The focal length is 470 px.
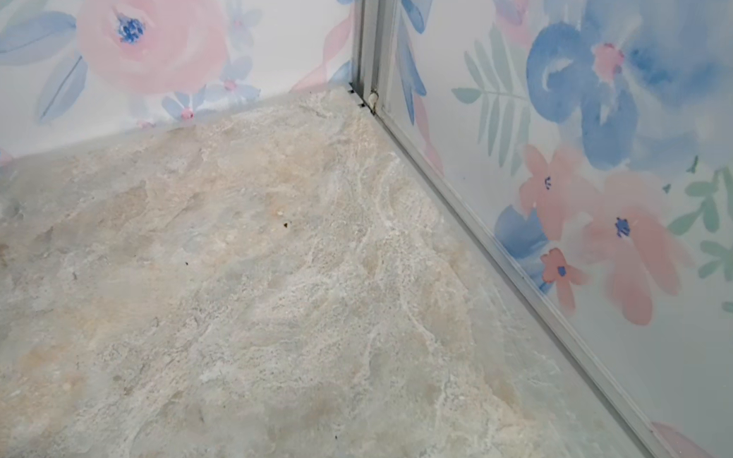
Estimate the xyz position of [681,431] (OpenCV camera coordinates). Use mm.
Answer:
(195, 121, 326)

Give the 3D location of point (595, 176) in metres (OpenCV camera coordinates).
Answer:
(0.146, -0.031, 0.342)

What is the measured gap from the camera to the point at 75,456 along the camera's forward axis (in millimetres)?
262

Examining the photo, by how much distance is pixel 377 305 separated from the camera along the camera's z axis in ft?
1.20

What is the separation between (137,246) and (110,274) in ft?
0.11

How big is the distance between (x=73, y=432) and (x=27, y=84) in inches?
13.24

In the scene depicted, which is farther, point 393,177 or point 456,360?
point 393,177

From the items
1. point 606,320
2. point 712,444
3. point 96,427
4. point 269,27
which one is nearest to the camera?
point 96,427

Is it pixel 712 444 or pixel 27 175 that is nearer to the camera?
pixel 712 444

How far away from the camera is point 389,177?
46.8 centimetres

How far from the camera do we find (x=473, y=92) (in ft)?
1.42

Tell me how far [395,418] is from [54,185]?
0.37m

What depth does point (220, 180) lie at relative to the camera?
17.46 inches

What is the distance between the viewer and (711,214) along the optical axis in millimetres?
283

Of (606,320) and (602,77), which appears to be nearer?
(602,77)

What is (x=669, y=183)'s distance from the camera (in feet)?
0.98

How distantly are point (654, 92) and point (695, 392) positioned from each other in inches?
6.56

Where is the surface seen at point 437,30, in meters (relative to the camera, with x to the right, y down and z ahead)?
(0.058, -0.164, 0.455)

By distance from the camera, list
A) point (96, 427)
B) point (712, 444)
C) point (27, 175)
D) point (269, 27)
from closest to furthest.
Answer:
1. point (96, 427)
2. point (712, 444)
3. point (27, 175)
4. point (269, 27)

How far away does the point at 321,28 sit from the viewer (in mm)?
545

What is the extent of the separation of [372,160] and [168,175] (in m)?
0.20

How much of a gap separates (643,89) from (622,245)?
0.298 ft

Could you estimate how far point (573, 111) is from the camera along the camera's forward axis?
1.136 ft
